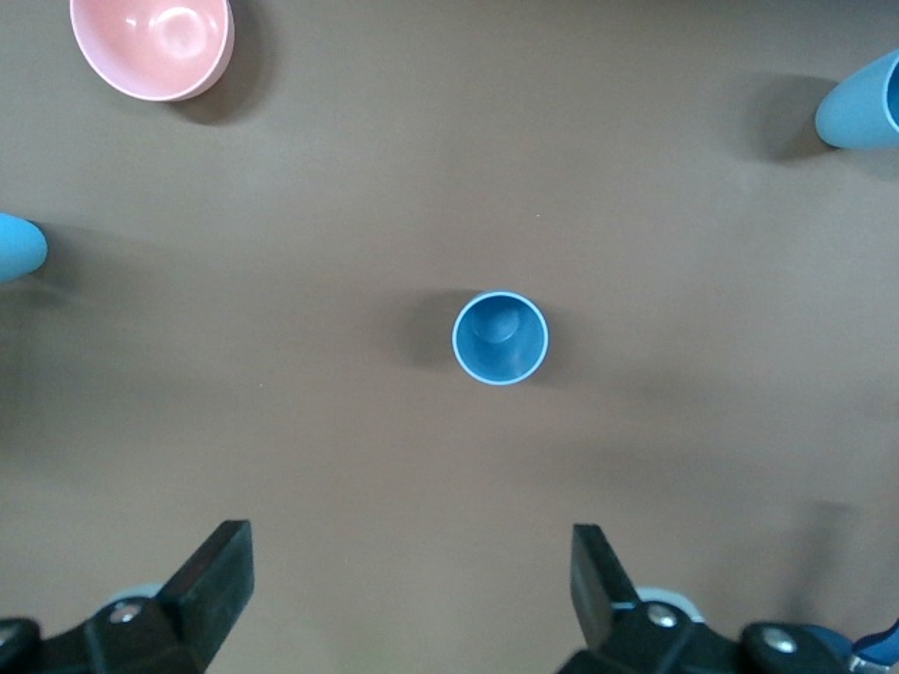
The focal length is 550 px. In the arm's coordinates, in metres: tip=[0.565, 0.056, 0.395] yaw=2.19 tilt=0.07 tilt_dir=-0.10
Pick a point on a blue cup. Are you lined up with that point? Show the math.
Blue cup: pixel (500, 333)
Where the gripper would land: (452, 352)
Error right in the picture ≈ 0.046 m
Error up in the picture ≈ -0.001 m
Picture right, in the arm's axes = (cos(yaw), sin(yaw)) = (cos(2.19), sin(2.19)) = (-0.580, 0.814)
Picture up, in the arm's axes = (-sin(yaw), cos(yaw)) = (-0.814, -0.580)
Move = error right · picture right + error up · picture up = 0.046 · (-0.580, 0.814) + (-0.001) · (-0.814, -0.580) = (-0.026, 0.038) m
Goal = tip + move = (0.565, 0.056) + (-0.026, 0.038) = (0.539, 0.094) m
Distance to move = √((-0.026)² + 0.038²) = 0.046 m
Lined up (within 0.02 m)? 0.046 ≥ 0.02, so no
